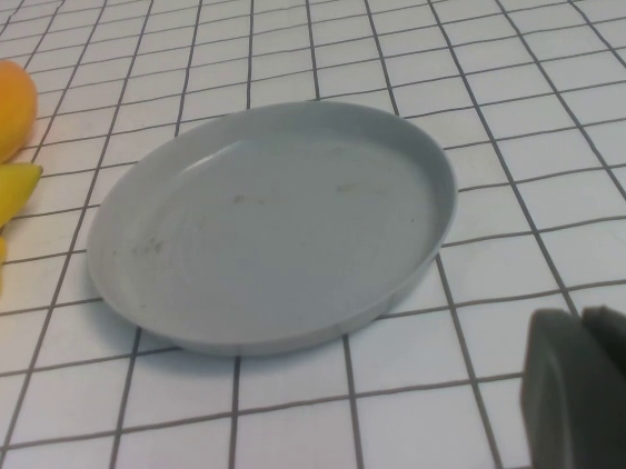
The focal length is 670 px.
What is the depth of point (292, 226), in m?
0.357
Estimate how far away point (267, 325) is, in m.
0.306
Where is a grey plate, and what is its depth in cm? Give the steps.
Location: (269, 223)
Endpoints: (89, 270), (456, 189)
Size in the image = √((456 − 89)² + (270 − 189)²) = 376 px
True size ≈ 18.6 cm
Depth = focal length × true size / size in the image = 670 × 18.6 / 376 = 33.1 cm
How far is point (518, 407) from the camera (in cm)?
25.8
